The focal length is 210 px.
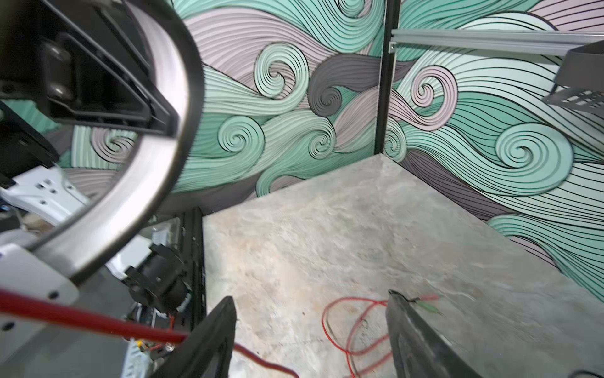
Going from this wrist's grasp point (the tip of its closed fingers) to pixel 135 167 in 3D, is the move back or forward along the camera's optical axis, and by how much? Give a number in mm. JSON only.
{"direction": "forward", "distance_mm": 47}

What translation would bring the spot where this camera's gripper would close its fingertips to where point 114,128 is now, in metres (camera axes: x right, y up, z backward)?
(-0.119, 0.083, -0.035)

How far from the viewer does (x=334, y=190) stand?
28.73 inches

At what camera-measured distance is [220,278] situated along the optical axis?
0.517m

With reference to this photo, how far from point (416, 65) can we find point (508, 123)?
0.979 feet

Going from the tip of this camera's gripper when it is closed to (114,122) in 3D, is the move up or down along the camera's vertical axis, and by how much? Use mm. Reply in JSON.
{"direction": "up", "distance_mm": 86}

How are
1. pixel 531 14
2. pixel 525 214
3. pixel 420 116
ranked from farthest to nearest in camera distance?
pixel 420 116, pixel 525 214, pixel 531 14

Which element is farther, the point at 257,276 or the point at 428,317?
the point at 257,276

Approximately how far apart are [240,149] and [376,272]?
1.717 ft

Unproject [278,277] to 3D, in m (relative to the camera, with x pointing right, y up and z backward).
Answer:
(-0.076, -0.203, -0.504)

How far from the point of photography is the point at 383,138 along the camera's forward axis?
88.5cm

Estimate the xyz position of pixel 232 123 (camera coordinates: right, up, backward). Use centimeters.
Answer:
(-23.7, 17.7, -64.5)

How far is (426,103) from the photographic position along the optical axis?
2.173ft

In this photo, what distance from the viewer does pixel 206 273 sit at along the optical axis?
0.530 m

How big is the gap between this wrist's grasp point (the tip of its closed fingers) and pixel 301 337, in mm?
381

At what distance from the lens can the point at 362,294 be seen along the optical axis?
0.455 m

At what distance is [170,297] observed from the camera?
0.426m

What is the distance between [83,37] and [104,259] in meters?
0.116

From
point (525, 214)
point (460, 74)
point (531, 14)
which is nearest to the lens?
point (531, 14)

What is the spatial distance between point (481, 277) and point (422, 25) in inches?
24.60

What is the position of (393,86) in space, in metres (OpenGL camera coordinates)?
(0.297, 0.332, -0.761)

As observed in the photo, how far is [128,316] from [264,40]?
27.30 inches

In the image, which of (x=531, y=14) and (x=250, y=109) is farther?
(x=250, y=109)

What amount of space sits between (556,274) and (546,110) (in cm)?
32.2

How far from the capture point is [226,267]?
53.8 cm

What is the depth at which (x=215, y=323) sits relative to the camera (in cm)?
7.3
